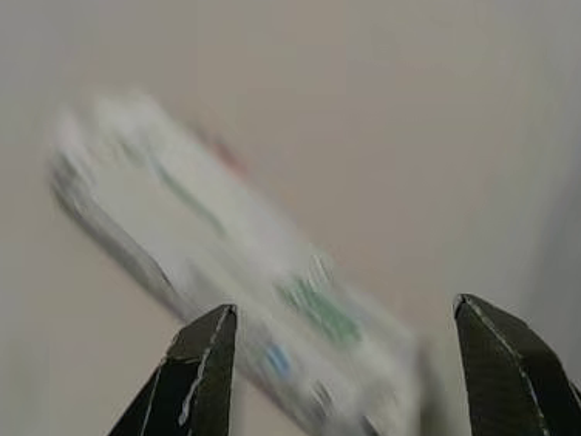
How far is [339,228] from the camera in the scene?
0.566 ft

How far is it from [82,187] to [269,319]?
0.269 ft

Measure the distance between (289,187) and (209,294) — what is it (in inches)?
1.54

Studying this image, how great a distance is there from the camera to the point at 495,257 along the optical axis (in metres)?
0.16

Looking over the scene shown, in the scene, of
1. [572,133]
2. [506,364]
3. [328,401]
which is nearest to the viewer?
[506,364]

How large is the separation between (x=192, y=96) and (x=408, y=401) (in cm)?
12.5

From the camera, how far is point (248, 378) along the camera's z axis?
0.15 meters

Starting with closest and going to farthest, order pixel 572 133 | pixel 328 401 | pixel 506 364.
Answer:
pixel 506 364 → pixel 328 401 → pixel 572 133

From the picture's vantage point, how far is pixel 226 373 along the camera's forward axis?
10.3 cm

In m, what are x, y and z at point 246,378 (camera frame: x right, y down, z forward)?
(-0.011, 0.039, 0.153)

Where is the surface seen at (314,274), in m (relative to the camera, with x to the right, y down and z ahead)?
(0.006, 0.015, 0.166)

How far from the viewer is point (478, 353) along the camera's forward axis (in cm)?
10.1

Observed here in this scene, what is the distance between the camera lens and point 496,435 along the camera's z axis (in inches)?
3.48

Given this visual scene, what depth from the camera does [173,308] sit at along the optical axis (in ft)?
0.56

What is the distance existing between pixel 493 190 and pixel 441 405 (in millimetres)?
63

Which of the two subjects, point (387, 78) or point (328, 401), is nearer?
point (328, 401)

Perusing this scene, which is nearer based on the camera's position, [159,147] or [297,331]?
[297,331]

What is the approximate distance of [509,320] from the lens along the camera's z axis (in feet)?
0.32

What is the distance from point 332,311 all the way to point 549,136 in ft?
0.26

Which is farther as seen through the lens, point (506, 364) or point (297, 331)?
point (297, 331)

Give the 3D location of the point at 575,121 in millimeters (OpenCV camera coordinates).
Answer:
(82, -28, 180)

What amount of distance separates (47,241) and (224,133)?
0.210ft

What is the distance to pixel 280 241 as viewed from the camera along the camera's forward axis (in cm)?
17.5
